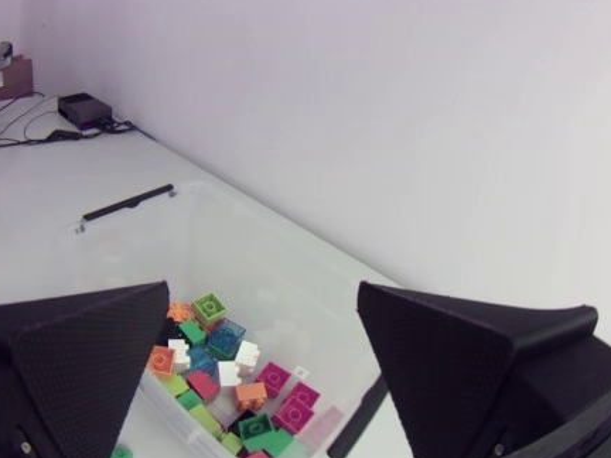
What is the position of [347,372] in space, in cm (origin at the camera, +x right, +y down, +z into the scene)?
(4.5, 14.6, 30.3)

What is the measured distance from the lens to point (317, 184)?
600mm

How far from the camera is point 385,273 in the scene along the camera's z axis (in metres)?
0.596

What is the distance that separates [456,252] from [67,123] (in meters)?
1.095

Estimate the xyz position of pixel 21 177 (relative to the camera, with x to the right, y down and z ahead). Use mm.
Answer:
(-637, -107, 512)

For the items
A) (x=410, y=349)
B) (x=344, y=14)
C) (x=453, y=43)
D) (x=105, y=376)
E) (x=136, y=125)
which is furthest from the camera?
(x=136, y=125)

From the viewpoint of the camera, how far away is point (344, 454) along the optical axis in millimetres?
152

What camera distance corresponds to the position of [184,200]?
1.110 feet

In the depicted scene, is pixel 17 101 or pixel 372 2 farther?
pixel 17 101

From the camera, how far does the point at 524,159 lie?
1.282 feet

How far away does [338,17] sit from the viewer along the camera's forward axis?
0.440 m

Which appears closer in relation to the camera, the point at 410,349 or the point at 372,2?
the point at 410,349

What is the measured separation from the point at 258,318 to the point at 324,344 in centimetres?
8.6

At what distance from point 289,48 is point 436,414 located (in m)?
0.577

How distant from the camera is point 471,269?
0.503 m

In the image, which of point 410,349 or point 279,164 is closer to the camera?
point 410,349

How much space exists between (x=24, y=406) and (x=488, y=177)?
1.740 ft

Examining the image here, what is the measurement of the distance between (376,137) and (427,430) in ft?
1.596

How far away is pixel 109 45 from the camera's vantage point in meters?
0.763

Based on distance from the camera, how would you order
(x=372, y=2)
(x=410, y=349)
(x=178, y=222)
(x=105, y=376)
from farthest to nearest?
(x=372, y=2), (x=178, y=222), (x=410, y=349), (x=105, y=376)

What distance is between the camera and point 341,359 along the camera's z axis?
0.302 m

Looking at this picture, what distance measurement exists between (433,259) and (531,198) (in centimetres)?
20.2

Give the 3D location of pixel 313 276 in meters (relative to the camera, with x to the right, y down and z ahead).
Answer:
(0.008, 0.044, 0.298)
